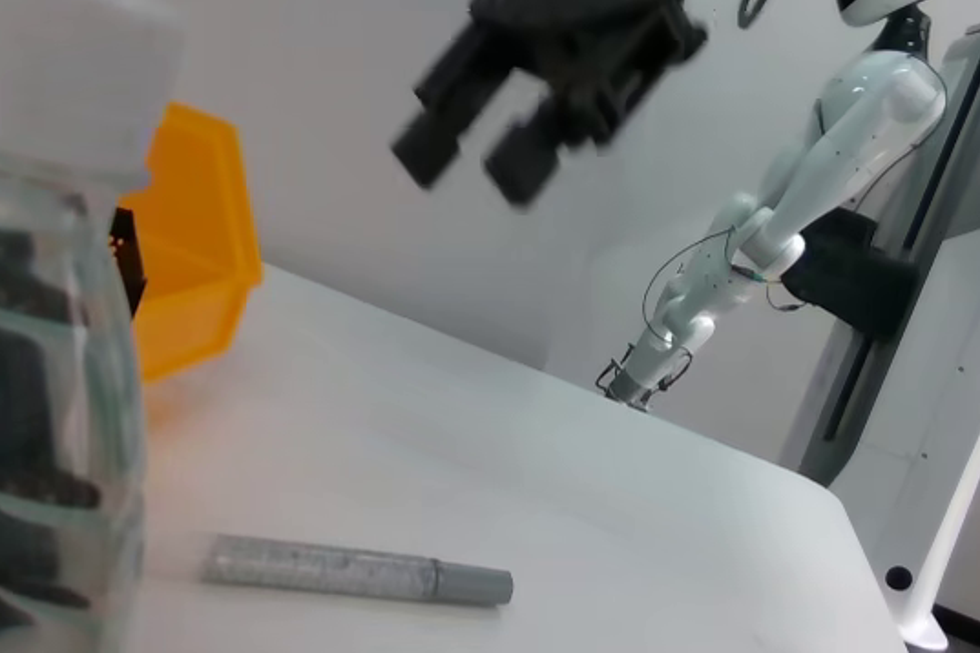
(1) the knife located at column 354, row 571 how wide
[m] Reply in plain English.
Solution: The true width of the knife located at column 354, row 571 is 0.015 m.
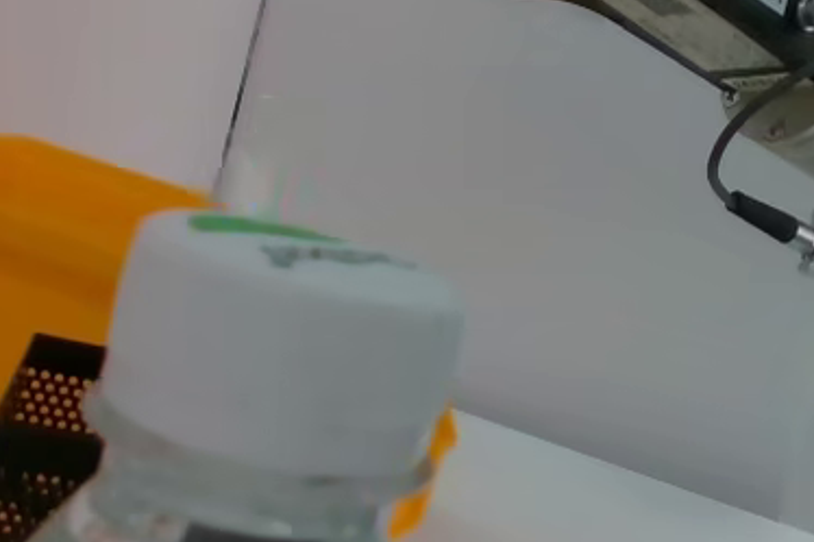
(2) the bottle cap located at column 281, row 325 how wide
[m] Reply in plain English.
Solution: The true width of the bottle cap located at column 281, row 325 is 0.031 m.
